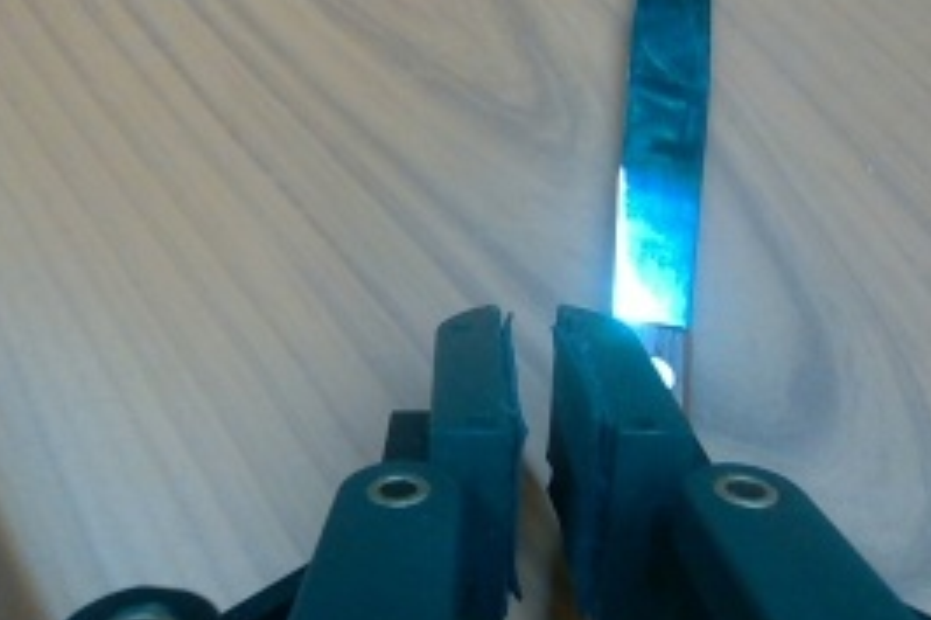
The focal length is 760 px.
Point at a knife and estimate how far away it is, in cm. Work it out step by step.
Pixel: (656, 218)
Edges: (626, 161), (703, 167)
Size in pixels = √((703 - 626)² + (167 - 161)²) = 77 px
Physical size ≈ 1.4 cm
Depth = focal length · physical size / size in pixels = 760 · 1.4 / 77 = 13.8 cm
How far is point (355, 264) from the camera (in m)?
0.130
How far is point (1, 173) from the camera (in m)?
0.134
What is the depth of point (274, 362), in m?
0.123
